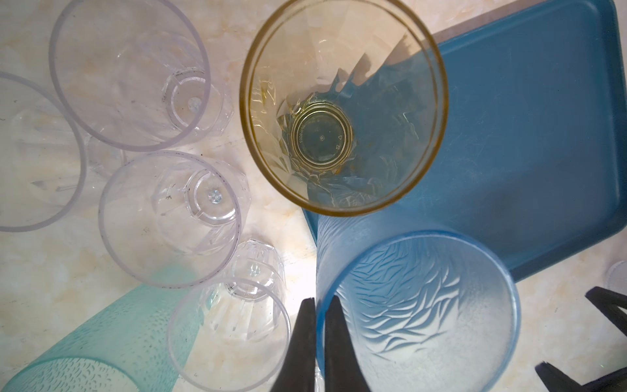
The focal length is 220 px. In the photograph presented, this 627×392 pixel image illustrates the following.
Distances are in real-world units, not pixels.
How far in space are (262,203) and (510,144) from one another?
0.28 meters

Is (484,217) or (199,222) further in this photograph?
(484,217)

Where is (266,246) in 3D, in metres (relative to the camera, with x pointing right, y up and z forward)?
(-0.055, -0.060, 0.235)

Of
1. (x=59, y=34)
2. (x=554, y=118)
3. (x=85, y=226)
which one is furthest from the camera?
(x=554, y=118)

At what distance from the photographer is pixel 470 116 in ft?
0.77

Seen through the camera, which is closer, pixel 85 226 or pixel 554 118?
pixel 85 226

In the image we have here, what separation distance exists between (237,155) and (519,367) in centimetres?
44.7

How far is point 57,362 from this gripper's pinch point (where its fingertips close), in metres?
0.14

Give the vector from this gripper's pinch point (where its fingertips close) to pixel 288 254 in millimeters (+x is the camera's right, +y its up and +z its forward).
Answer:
(-31, -18, 146)

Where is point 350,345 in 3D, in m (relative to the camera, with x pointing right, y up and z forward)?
(0.010, -0.046, 0.067)

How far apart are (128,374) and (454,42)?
0.35 meters

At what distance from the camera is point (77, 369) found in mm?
117

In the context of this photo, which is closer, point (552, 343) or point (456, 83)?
point (456, 83)

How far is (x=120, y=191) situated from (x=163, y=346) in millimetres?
99

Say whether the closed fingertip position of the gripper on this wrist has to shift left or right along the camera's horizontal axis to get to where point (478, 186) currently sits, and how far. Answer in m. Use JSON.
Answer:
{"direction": "right", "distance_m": 0.182}

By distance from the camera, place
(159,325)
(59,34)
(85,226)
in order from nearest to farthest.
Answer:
(59,34), (159,325), (85,226)

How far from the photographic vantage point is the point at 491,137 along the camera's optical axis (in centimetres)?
24.1

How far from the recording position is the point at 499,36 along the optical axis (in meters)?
0.23

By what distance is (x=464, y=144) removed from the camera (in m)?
0.24

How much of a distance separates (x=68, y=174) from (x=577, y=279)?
23.42 inches

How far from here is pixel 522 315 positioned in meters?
0.29

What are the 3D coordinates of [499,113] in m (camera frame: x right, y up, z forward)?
(0.199, 0.074, 0.239)

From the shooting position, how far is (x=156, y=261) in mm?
153

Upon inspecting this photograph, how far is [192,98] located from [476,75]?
0.29 metres

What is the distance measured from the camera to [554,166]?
0.839 ft

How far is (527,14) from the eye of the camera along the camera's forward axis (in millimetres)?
228

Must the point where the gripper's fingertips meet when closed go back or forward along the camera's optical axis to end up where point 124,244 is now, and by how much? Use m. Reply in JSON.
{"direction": "forward", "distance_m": 0.047}
